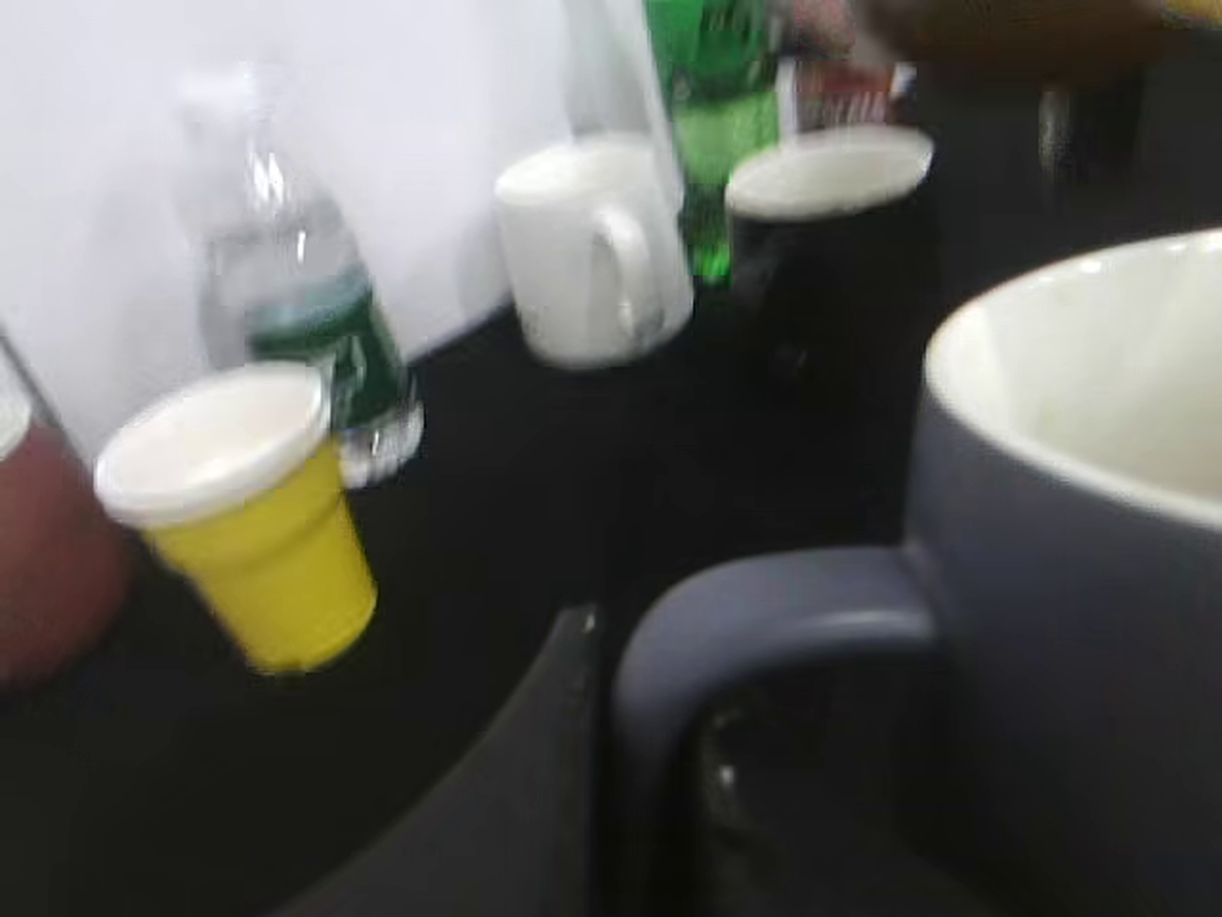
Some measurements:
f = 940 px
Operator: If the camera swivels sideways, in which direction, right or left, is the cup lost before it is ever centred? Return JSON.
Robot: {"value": "right"}
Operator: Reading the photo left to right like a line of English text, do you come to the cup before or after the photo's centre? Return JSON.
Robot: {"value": "before"}
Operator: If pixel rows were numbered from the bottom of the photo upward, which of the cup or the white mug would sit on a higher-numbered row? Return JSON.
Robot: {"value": "the white mug"}
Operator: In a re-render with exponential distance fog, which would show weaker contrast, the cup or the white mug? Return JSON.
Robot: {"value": "the white mug"}
